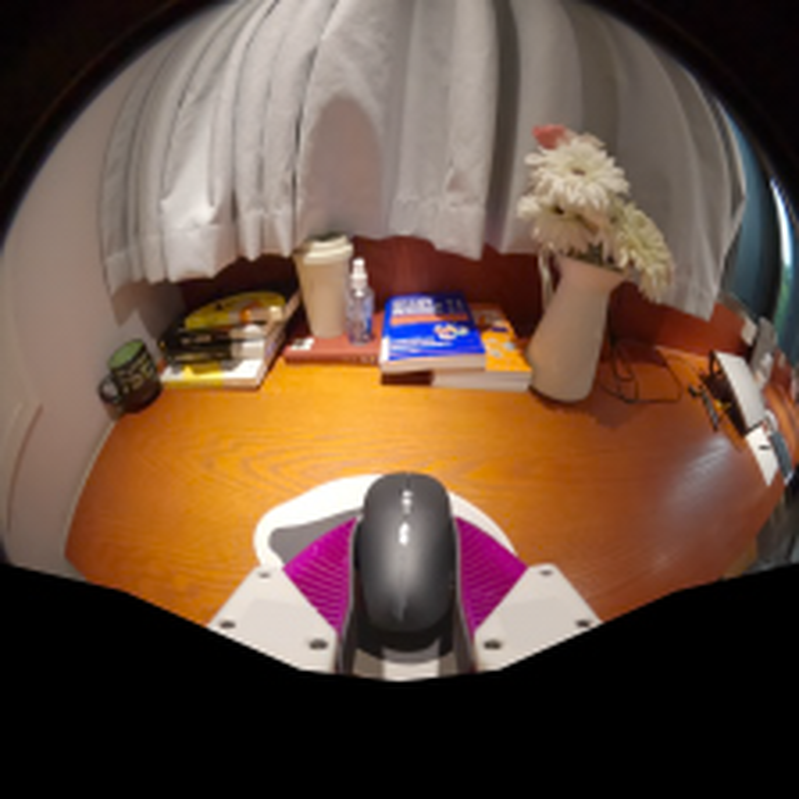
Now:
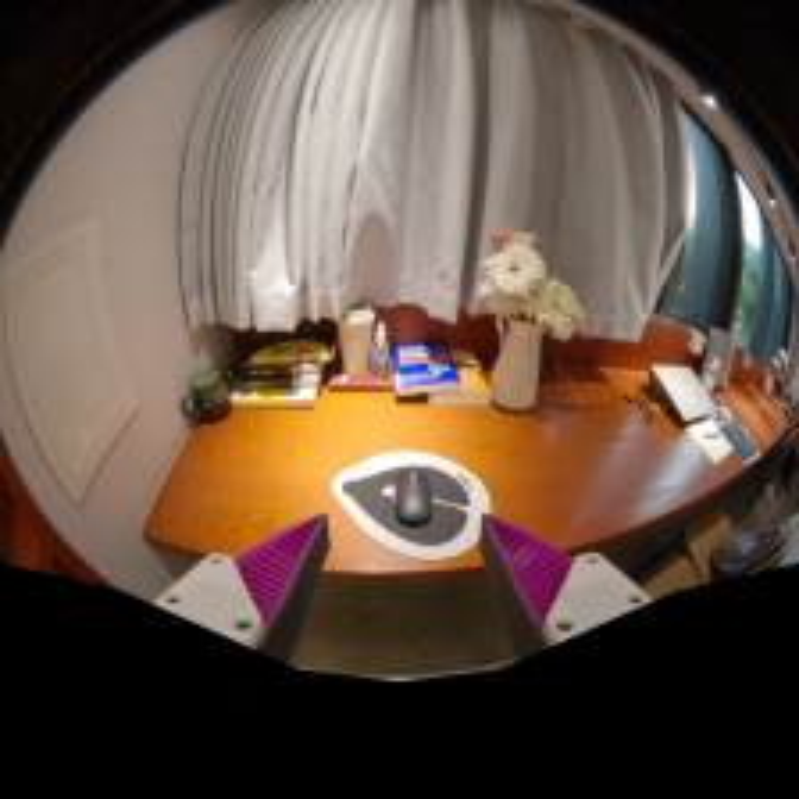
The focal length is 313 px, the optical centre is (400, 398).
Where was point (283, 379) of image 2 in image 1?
[220, 349]
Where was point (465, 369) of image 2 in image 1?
[491, 334]
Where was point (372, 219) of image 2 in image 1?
[342, 105]
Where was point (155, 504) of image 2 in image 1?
[73, 521]
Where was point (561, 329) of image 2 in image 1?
[653, 281]
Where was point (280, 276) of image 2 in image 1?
[198, 198]
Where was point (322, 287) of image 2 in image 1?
[262, 206]
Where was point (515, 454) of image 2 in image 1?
[567, 482]
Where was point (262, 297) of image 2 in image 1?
[174, 232]
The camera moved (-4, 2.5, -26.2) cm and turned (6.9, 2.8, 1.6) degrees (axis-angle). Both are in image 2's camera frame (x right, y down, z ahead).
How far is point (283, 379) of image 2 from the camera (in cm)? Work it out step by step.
In image 1: (220, 349)
Lens distortion: too large to triangulate
Depth ≈ 69.3 cm
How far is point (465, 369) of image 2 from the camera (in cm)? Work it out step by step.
In image 1: (491, 334)
Lens distortion: small
Corrected for the turn = (491, 334) rotated by (-6.9, -2.8, -1.6) degrees = (472, 371)
Disparity in x = 472 - 465 = 7 px, too small to triangulate
Depth ≈ 78.2 cm
